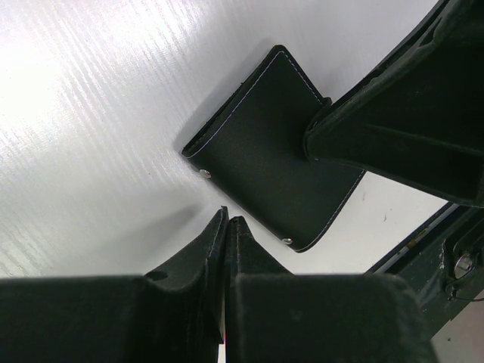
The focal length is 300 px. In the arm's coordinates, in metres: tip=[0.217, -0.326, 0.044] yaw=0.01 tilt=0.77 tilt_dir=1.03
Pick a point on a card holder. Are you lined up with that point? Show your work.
Card holder: at (257, 174)
Going straight down, the gripper lands at: (212, 207)
Gap right in the image ~ 0.021 m
Gap up in the image ~ 0.020 m
Image right, in the arm's axes = (cos(yaw), sin(yaw)) = (cos(0.01), sin(0.01)) = (1.000, 0.010)
Image up, in the arm's axes = (-sin(yaw), cos(yaw)) = (-0.010, 1.000)
Move = gap right * image right + gap up * image up = 0.021 * (1.000, 0.010) + 0.020 * (-0.010, 1.000) = (0.021, 0.020) m
New position = tip + move = (0.217, -0.326) + (0.021, 0.020) = (0.238, -0.306) m
Distance to move = sqrt(0.021**2 + 0.020**2) = 0.029 m
Lined up (within 0.02 m)? 0.029 >= 0.02, so no
